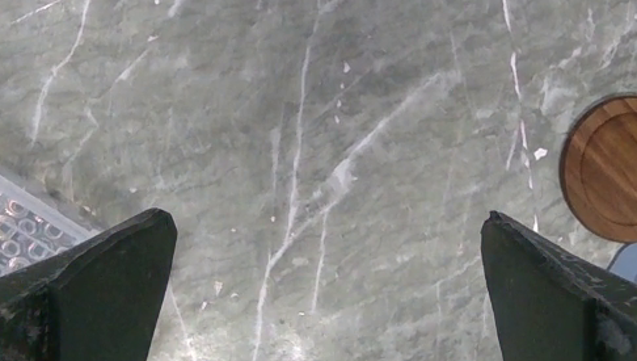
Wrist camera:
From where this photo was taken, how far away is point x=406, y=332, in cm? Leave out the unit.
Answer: 33.9
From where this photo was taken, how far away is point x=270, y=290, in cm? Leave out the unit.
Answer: 33.0
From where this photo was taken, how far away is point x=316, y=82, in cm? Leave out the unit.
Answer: 32.3
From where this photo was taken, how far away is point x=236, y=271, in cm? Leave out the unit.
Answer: 32.8
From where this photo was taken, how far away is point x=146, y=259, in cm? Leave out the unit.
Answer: 13.1
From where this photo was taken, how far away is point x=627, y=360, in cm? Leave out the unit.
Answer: 7.4
